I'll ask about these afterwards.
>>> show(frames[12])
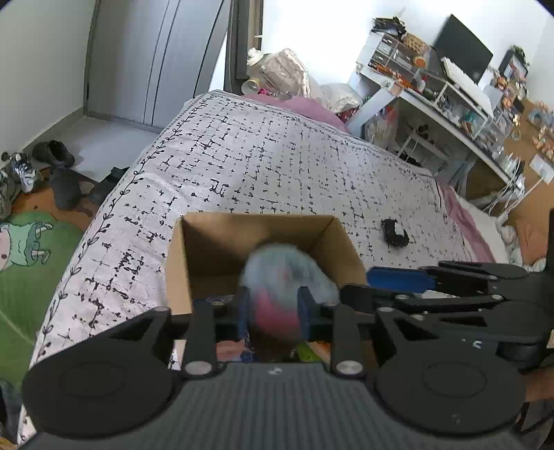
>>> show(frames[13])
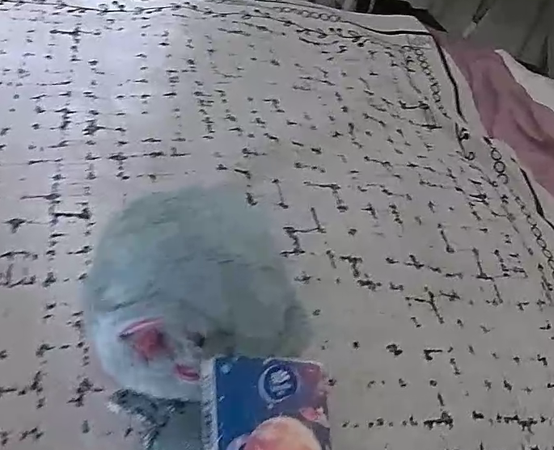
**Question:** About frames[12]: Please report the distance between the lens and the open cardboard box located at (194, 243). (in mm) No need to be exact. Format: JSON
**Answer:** {"answer_mm": 219}

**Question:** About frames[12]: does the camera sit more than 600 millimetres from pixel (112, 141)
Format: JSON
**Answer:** {"answer": true}

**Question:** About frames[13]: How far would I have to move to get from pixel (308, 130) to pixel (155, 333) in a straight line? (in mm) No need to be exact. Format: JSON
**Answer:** {"answer_mm": 266}

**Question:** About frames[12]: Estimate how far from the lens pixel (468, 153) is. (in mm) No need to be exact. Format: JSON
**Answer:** {"answer_mm": 1212}

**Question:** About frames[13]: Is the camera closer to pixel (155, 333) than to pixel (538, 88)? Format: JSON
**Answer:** {"answer": true}

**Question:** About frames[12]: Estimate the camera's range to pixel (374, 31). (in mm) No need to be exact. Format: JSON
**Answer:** {"answer_mm": 805}

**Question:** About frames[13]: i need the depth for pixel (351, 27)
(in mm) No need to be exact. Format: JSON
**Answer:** {"answer_mm": 643}

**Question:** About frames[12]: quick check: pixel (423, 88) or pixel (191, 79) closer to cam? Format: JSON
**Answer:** {"answer": "pixel (423, 88)"}

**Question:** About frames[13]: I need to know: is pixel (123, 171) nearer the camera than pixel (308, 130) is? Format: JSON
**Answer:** {"answer": true}

